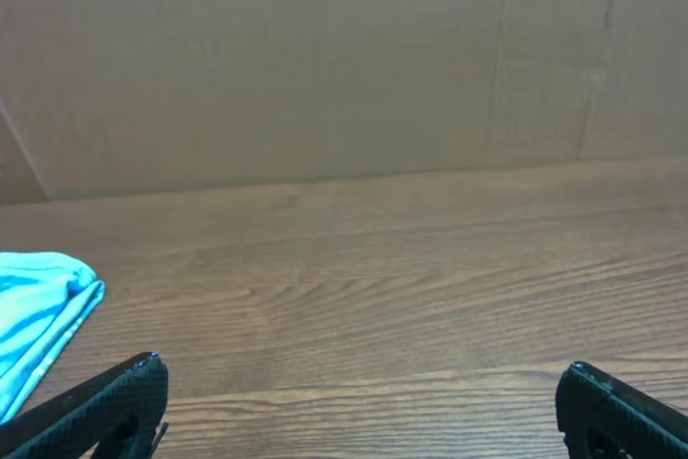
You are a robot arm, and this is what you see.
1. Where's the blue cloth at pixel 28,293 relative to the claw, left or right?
Left
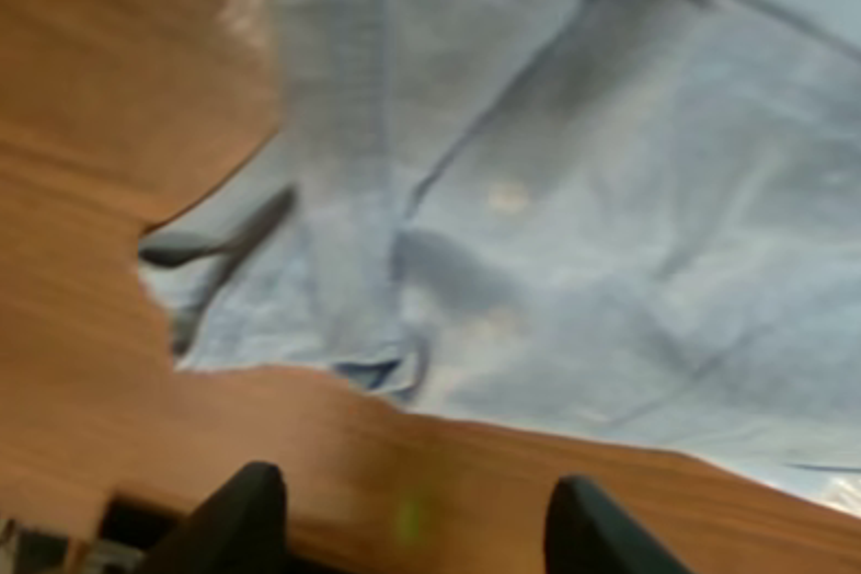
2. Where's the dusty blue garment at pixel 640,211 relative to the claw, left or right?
Right
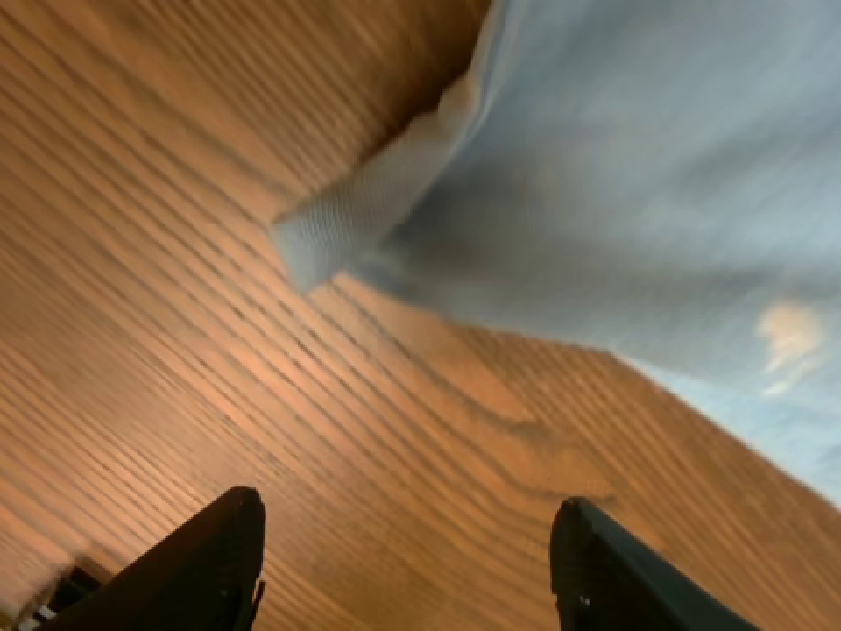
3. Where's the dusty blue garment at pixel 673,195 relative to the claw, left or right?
Right
